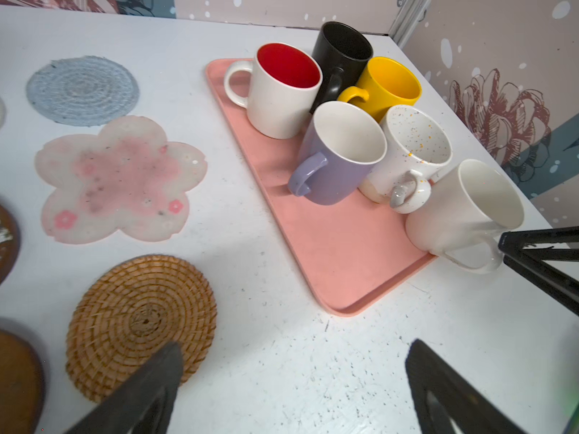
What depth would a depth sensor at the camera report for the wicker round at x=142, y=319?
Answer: About 204 millimetres from the camera.
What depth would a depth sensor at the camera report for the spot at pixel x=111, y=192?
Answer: About 244 millimetres from the camera.
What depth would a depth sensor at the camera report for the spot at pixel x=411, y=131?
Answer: About 325 millimetres from the camera.
